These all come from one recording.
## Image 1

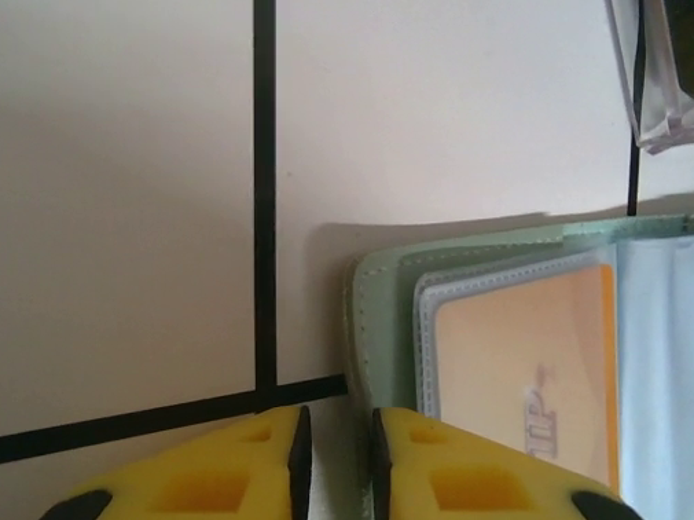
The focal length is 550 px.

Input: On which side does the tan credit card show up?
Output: right
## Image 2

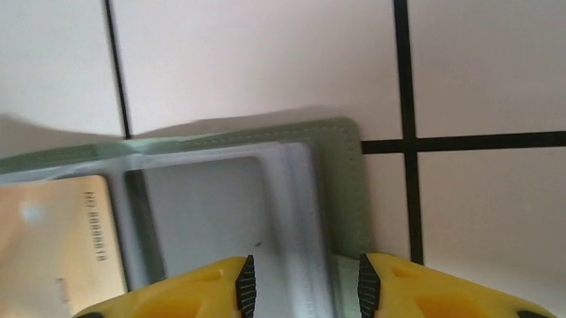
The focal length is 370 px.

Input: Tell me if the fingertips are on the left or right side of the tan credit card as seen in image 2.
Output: right
